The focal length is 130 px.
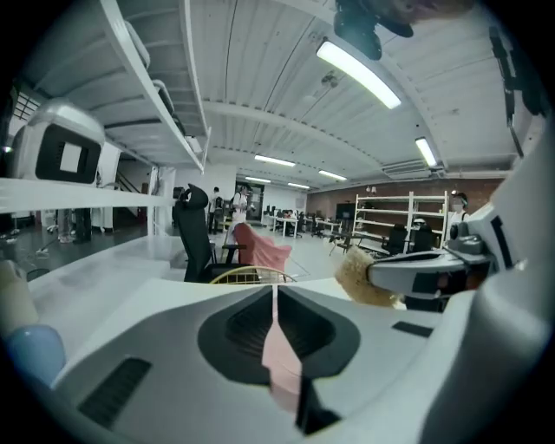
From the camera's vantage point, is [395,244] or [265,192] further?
[265,192]

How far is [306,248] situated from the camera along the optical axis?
372.7 centimetres

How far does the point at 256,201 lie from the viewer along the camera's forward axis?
5.44m

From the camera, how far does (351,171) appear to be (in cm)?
429.2

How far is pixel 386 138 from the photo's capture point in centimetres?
206.0

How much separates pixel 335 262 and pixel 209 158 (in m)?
5.06

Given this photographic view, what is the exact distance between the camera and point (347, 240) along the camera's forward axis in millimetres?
3028

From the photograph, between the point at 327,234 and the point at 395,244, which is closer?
the point at 395,244

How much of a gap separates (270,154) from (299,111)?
210.7 centimetres

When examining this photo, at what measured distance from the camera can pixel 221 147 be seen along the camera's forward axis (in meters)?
3.55

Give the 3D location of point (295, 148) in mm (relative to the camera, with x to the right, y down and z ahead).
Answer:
(543, -2102, 3411)

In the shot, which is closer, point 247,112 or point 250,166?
point 247,112

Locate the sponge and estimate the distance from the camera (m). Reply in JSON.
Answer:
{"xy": [360, 277], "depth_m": 0.139}

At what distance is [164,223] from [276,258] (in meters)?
1.45

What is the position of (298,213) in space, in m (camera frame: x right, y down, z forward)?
(0.940, -0.377, 5.389)

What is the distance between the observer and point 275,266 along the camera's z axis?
1.56 meters

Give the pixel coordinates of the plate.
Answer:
[282,364]

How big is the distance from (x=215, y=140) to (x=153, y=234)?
309.1 cm

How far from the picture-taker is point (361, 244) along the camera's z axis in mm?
4187
